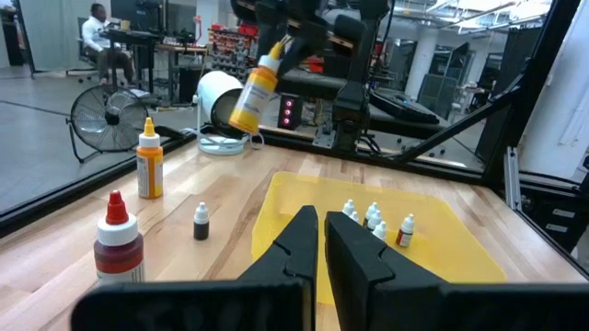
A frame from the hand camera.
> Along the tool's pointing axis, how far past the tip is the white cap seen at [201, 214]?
Counting only the direction the gripper points, the white cap seen at [201, 214] is ahead of the jaw tips by 23.8 centimeters.
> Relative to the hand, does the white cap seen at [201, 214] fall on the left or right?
Horizontally, the white cap seen at [201, 214] is offset from the gripper to the left.
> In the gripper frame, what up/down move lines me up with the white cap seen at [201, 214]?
The up/down move of the end effector in its own frame that lines it up with the white cap seen at [201, 214] is 12.9 centimeters down.
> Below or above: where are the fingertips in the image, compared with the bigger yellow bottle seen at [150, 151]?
The fingertips appear below the bigger yellow bottle seen at [150, 151] in the image.
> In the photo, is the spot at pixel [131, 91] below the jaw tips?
No.
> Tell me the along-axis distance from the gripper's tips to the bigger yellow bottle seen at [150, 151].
Moving straight along its axis, the tool tip reaches the level of the bigger yellow bottle seen at [150, 151] after 31.7 centimeters.
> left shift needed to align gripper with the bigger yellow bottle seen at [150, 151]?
yes
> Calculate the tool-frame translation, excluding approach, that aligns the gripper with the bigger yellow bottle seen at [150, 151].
In the end effector's frame, pointing the fingers straight at the bigger yellow bottle seen at [150, 151] calls for a shift of 22.5 centimeters to the left and 6.9 centimeters down.
